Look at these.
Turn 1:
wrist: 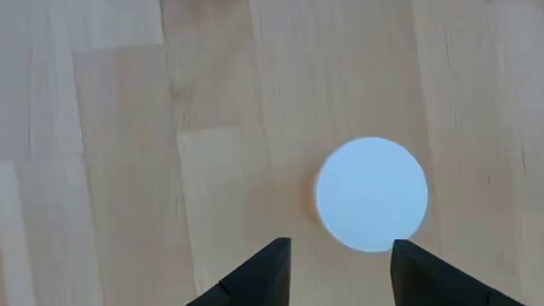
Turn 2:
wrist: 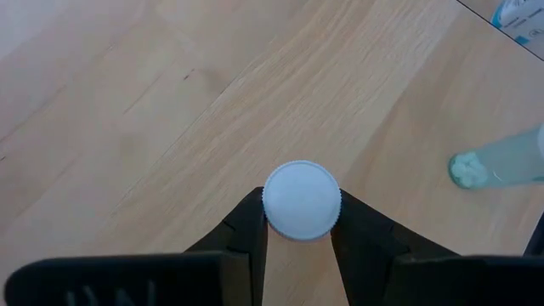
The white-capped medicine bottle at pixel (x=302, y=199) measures 1.0 inches across.
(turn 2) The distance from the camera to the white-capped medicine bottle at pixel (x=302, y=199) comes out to 3.5 inches.
